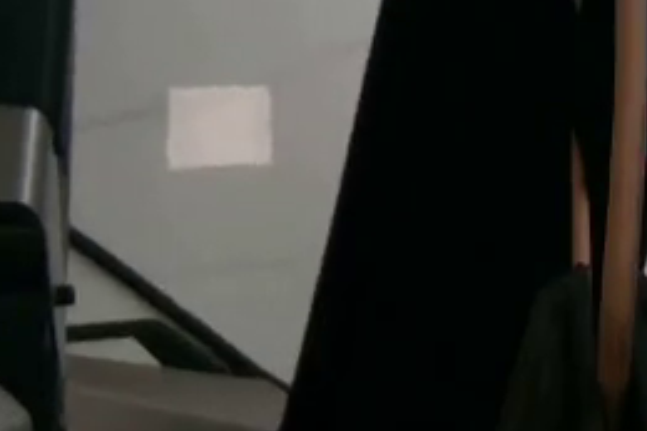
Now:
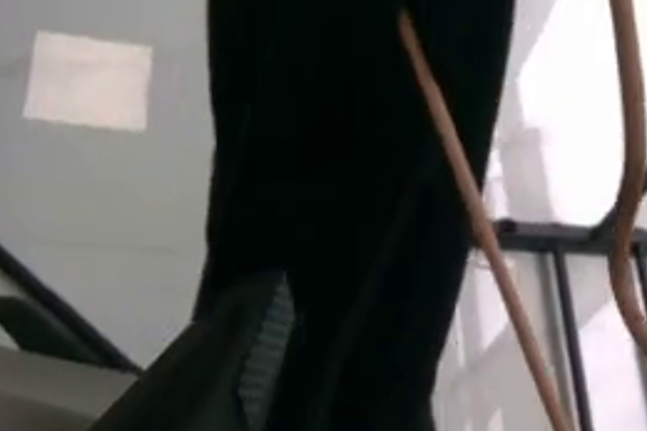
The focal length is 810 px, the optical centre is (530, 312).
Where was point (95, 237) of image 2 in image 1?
[225, 259]
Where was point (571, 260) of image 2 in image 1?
out of view
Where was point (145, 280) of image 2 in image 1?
[273, 294]
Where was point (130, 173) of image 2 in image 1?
[250, 195]
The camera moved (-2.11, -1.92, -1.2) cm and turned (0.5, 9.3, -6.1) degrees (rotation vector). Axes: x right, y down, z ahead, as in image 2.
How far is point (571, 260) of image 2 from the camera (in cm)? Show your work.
In image 1: out of view, so can't triangulate
Depth by eye: about 127.7 cm
